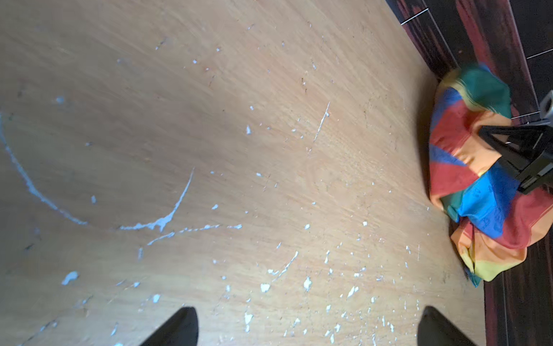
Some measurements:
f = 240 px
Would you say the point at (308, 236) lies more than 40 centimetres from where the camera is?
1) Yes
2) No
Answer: 2) No
